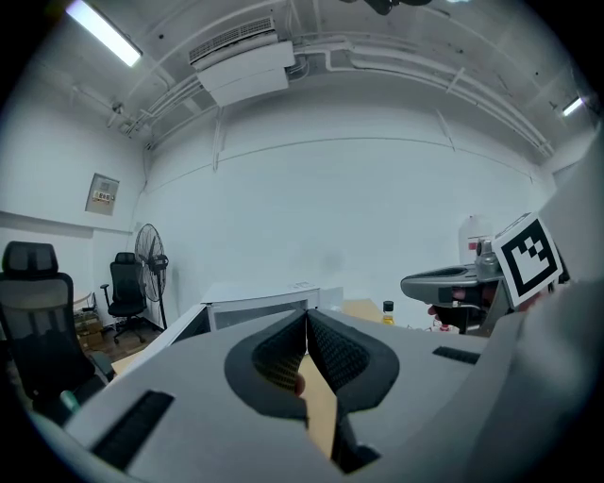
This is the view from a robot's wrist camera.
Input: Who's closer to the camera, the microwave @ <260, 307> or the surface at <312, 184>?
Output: the microwave @ <260, 307>
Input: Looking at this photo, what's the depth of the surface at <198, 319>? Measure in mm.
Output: roughly 230 millimeters
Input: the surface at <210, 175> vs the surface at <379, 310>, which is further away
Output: the surface at <210, 175>
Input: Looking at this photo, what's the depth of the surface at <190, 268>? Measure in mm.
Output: roughly 1236 millimeters
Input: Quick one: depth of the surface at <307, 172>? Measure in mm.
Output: roughly 1141 millimeters
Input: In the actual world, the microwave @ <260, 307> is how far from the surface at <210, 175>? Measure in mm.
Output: roughly 1548 millimeters
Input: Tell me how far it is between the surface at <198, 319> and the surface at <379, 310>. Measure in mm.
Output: roughly 879 millimeters
